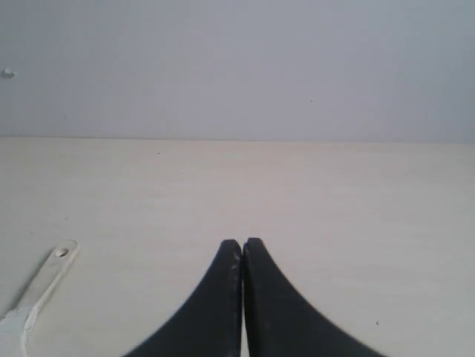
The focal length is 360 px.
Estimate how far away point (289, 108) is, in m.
0.654
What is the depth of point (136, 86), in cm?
64.8
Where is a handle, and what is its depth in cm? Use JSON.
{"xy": [40, 289], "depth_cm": 37.1}
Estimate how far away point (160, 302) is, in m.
0.357
